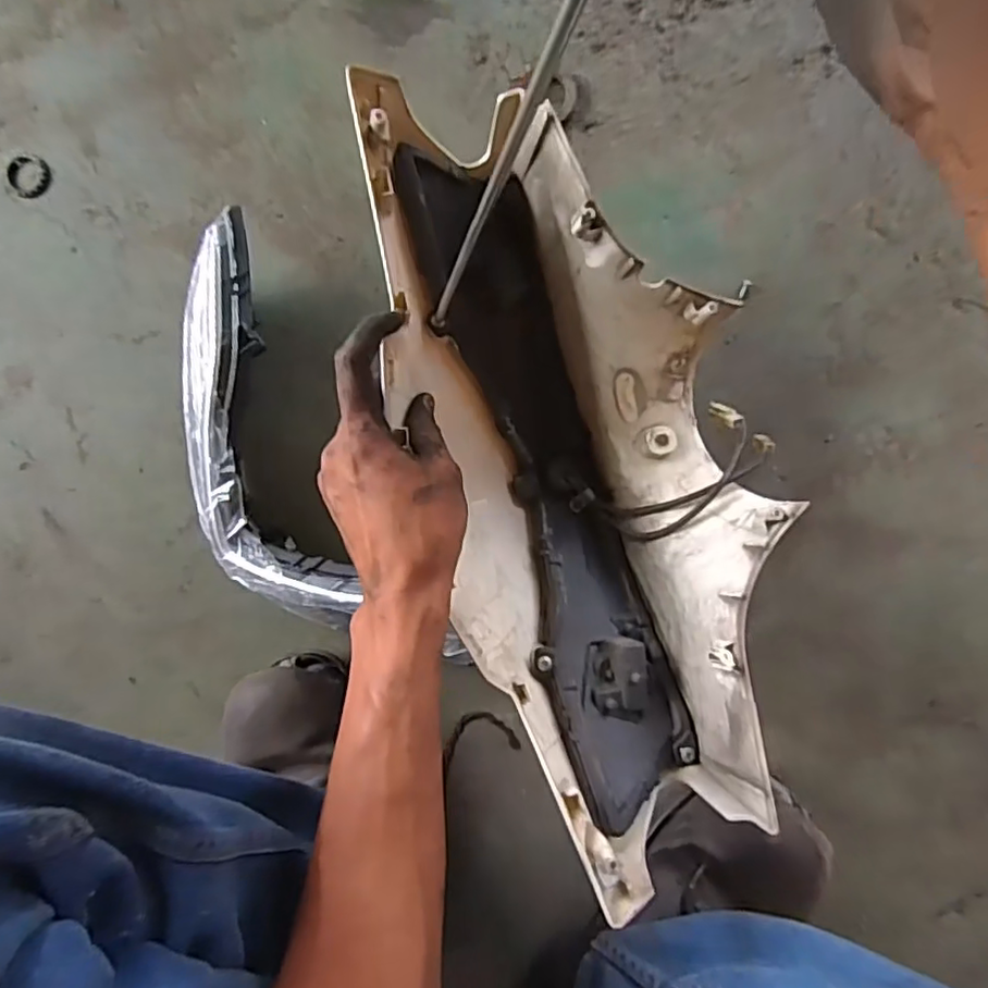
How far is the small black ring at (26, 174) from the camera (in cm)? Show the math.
Edges: (5, 176), (52, 176)
True span: about 4.0 cm
Span in the image = 52 - 5 = 47 px
Focal length: about 670 px
Distance from the camera = focal length * true span / span in the image = 670 * 4.0 / 47 = 57.0 cm
